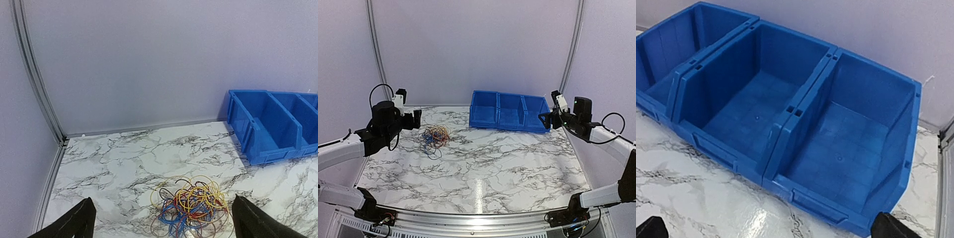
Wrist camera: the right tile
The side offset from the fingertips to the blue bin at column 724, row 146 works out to 2 in to the left.
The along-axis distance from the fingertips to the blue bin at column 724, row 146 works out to 8 in.
